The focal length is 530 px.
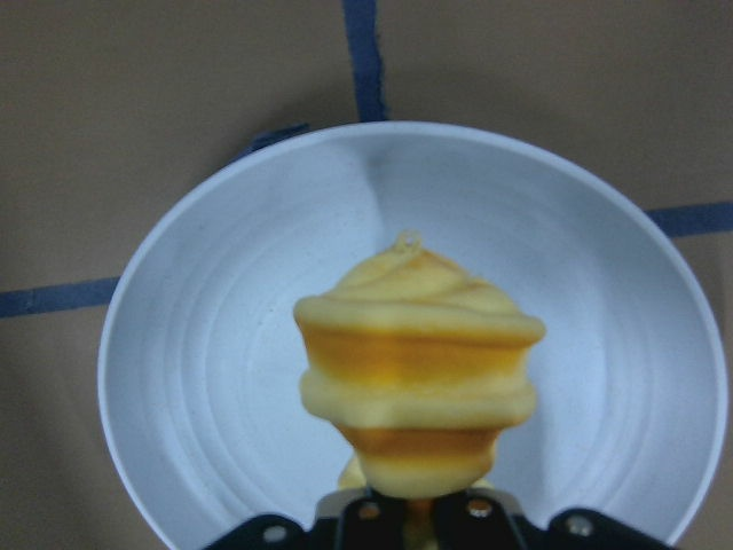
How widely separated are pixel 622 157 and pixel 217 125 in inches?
5.04

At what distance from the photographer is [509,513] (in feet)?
0.375

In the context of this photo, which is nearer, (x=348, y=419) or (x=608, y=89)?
(x=348, y=419)

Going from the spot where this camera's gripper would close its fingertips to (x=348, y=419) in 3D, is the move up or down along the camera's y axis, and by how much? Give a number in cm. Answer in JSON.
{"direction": "up", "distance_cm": 2.4}

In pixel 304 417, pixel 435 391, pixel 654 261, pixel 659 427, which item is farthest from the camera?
pixel 304 417

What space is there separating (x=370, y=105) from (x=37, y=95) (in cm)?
11.0

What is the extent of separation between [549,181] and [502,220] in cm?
2.3

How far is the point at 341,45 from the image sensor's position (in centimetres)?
16.1

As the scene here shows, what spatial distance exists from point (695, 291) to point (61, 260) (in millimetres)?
214

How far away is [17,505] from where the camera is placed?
0.784 ft

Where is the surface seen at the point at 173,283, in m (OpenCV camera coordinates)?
(-0.064, 0.003, 0.174)

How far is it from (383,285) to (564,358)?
8.6cm

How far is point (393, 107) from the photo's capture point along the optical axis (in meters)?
0.165

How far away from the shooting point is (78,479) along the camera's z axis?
0.230 meters

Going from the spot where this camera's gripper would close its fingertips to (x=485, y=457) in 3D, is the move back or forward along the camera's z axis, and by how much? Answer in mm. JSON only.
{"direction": "back", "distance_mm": 32}

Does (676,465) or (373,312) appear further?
(676,465)

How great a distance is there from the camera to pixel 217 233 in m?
0.168

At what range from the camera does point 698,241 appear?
6.71 inches

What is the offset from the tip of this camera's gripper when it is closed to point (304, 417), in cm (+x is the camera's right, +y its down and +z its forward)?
(-3.7, -0.3, 4.4)

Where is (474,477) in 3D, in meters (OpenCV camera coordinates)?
(0.025, 0.048, 0.127)

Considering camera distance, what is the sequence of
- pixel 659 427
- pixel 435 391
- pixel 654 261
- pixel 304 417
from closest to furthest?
pixel 435 391
pixel 654 261
pixel 659 427
pixel 304 417

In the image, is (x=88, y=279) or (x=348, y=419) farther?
(x=88, y=279)

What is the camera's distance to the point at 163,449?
0.197 metres

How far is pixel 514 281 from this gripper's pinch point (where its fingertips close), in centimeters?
6.9

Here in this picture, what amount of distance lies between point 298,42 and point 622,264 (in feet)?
0.392

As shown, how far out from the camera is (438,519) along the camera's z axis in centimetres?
11.4

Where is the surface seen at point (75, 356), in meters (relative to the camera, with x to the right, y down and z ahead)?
(-0.115, 0.032, 0.208)
